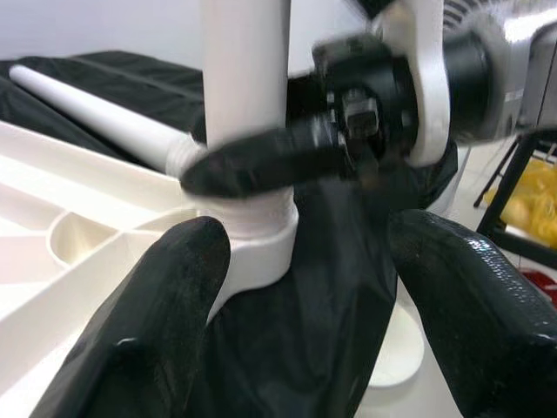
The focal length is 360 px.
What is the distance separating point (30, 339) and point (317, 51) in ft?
0.52

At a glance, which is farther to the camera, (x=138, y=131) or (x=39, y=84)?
(x=39, y=84)

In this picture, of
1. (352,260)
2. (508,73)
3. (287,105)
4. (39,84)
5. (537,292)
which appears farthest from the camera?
(39,84)

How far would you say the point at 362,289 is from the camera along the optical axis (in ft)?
0.66

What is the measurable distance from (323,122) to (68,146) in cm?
18.6

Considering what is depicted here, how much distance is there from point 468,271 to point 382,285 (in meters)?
0.16

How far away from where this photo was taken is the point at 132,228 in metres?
0.18

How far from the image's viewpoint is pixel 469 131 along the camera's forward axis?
0.498 ft

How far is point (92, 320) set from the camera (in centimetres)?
6.1

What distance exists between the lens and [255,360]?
0.520ft

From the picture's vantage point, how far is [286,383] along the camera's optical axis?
0.15m

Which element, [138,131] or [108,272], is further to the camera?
[138,131]

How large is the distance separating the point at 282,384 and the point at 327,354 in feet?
0.09

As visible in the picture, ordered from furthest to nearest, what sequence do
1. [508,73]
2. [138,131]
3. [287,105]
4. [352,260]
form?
[138,131]
[352,260]
[287,105]
[508,73]

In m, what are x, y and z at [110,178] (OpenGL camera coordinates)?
(-0.110, 0.018, -0.222)

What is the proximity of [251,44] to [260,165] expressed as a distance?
0.05 metres

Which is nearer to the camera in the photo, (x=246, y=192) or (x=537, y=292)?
(x=537, y=292)

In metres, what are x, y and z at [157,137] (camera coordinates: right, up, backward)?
(-0.096, 0.053, -0.267)

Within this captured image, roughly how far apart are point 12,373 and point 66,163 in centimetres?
15.1

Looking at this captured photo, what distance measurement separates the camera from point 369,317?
200mm

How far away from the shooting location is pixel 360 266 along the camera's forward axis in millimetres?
214

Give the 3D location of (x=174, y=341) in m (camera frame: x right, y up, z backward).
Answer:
(-0.020, -0.024, -0.063)

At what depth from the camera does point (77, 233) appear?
0.601 feet
